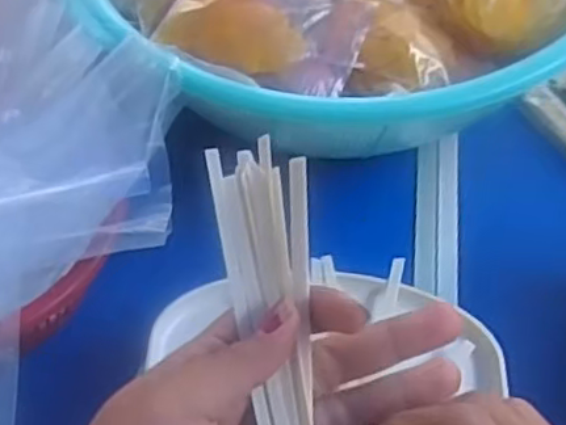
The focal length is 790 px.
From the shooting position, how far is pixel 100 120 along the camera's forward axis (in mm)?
375

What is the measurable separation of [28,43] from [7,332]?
151mm

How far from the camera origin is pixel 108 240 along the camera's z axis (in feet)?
1.18

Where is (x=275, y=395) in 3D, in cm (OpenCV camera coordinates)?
(-0.3, 6.5, 28.2)

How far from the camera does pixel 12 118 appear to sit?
1.271 feet

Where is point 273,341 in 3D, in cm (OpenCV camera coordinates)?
(-0.3, 4.4, 27.1)

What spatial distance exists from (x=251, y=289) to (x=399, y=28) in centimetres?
18.6

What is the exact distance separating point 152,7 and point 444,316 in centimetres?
23.5

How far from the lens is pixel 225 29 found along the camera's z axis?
403 millimetres

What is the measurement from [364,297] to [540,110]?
7.65 inches

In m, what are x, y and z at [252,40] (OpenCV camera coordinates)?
(-0.016, -0.084, 0.403)

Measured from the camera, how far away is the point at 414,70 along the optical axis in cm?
41.9

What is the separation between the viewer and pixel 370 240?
456 mm

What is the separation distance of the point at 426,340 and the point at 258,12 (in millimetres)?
191

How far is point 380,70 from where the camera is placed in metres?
0.42

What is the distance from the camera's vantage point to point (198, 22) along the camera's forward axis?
0.41 metres

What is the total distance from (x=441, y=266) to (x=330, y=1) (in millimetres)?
150

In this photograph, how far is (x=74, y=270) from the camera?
1.150 feet
